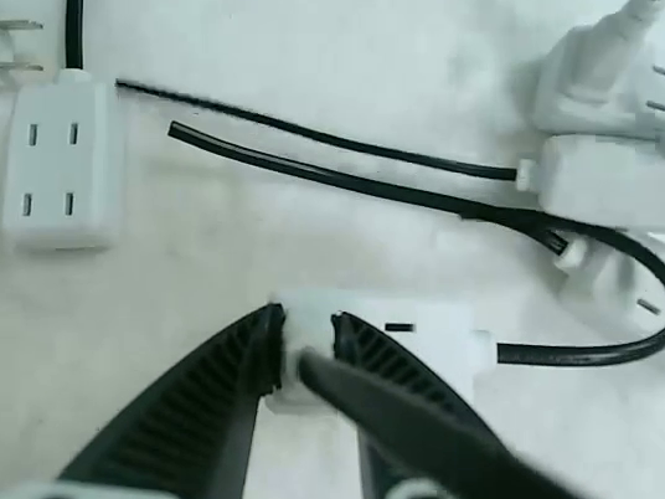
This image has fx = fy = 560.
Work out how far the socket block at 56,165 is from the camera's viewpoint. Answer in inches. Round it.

That's 6 inches.

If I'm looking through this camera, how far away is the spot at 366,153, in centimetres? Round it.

It's 18 centimetres away.

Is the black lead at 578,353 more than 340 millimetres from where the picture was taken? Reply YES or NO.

NO

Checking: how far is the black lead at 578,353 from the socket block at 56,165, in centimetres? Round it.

15 centimetres

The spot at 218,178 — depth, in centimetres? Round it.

18 centimetres or so.

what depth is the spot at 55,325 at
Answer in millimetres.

It's about 171 millimetres away.

